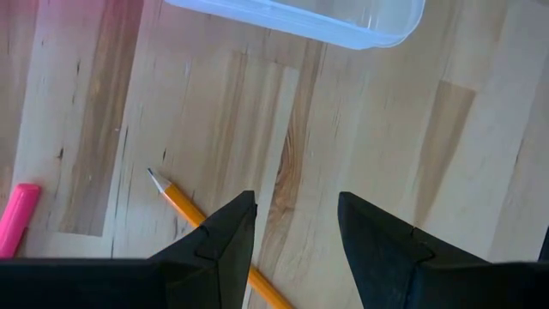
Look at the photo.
depth at the pink pen at pixel 17,218: 0.13 m
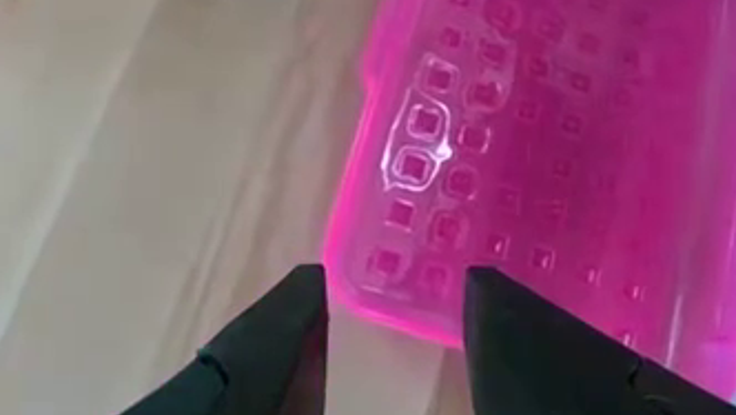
depth at the pink lid at pixel 559,85: 0.26 m
